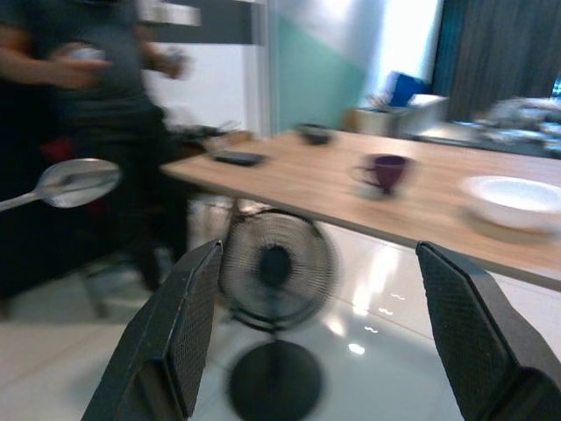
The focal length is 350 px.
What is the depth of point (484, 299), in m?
0.08
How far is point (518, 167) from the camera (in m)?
0.88
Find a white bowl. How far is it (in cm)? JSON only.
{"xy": [519, 195], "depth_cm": 63.3}
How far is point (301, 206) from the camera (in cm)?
66.7
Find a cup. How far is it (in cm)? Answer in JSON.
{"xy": [382, 171], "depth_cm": 72.0}
